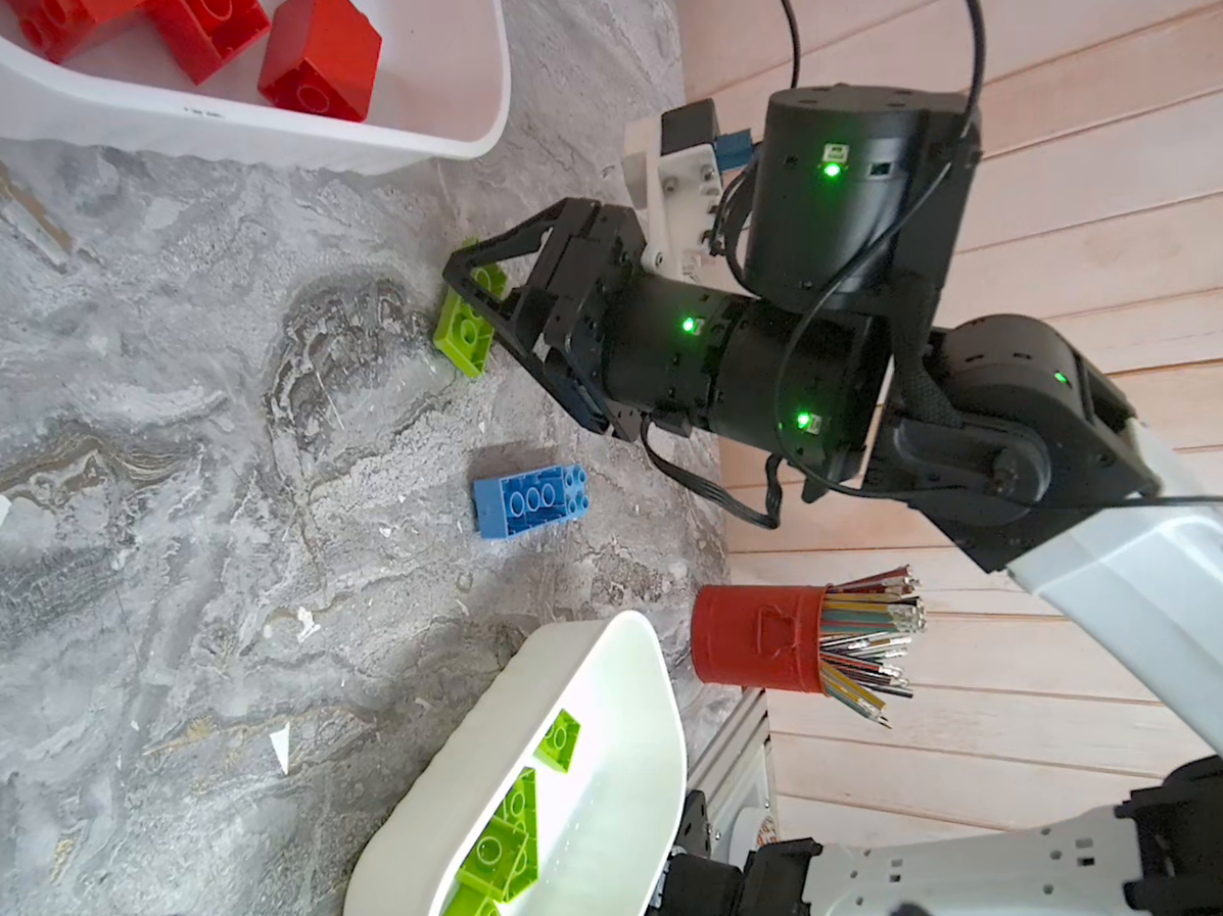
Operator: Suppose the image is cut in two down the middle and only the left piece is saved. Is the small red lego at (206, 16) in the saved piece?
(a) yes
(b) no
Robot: (a) yes
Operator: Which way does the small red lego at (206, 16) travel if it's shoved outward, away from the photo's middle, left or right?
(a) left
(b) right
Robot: (a) left
